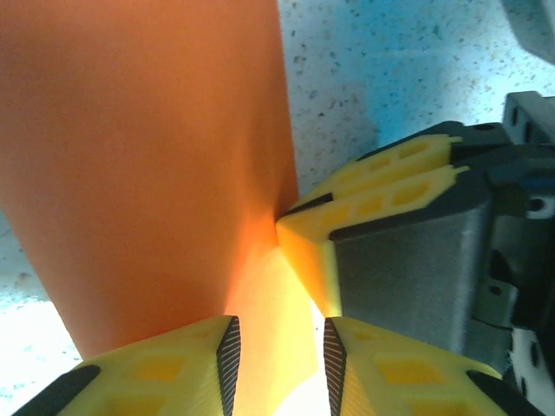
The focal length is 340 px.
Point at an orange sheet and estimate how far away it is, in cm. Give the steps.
Location: (147, 166)
Edges: (11, 221), (295, 190)
Size in the image = sqrt((295 - 11)**2 + (221 - 190)**2) = 286 px
True size ~ 8.5 cm
Depth = focal length * true size / size in the image = 340 * 8.5 / 286 = 10.1 cm
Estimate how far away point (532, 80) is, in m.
0.196
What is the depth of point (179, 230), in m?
0.107
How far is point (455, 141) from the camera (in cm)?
10.2
